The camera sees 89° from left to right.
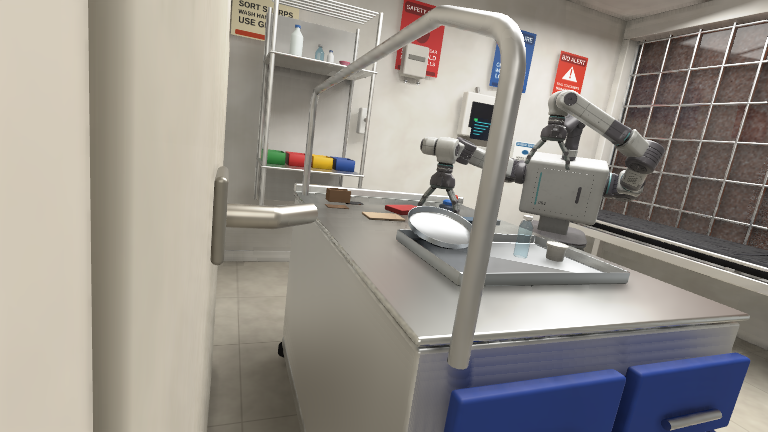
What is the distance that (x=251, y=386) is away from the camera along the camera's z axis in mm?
1798

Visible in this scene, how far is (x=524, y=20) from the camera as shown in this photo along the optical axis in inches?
148.94

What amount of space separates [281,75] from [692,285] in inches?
154.25

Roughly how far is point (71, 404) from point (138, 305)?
1.12 inches

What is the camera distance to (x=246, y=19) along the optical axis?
9.559 ft

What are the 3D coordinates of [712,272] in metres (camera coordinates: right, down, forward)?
(2.129, 0.366, 2.531)

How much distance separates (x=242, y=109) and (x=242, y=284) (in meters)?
1.363

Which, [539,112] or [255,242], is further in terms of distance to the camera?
[539,112]

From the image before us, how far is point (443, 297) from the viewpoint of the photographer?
32.02 inches

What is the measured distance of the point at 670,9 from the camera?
3.790 m

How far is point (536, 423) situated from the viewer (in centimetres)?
70.4

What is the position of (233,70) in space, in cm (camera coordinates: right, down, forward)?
(-115.5, -111.7, 299.6)

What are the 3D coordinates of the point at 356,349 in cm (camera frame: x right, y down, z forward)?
(-6.5, 31.7, 92.7)

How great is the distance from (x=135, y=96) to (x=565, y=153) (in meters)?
1.596

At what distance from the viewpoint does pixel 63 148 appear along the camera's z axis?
6.4 centimetres

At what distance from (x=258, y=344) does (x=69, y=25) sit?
7.531ft

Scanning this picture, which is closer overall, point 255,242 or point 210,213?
point 210,213

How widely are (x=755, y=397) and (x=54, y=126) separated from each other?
3.356 meters

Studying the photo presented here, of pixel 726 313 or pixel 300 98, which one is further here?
pixel 300 98

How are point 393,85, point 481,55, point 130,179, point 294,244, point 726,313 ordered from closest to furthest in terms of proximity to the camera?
point 130,179
point 726,313
point 294,244
point 393,85
point 481,55

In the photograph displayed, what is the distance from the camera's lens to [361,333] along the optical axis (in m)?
0.901

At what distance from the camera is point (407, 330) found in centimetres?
66.2

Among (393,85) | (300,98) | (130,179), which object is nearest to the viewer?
(130,179)
